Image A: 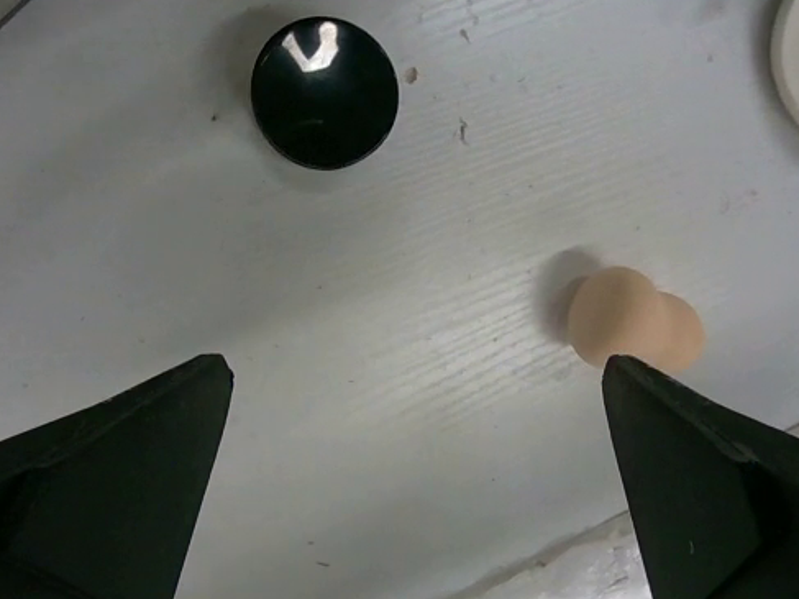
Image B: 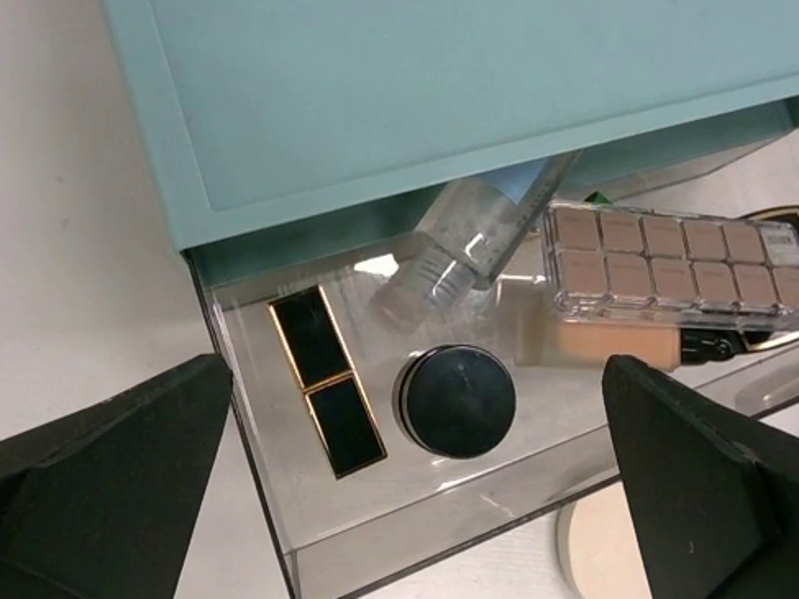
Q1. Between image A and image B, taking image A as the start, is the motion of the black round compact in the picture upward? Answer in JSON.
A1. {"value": "no"}

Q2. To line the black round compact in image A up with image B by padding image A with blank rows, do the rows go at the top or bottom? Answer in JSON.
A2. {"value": "top"}

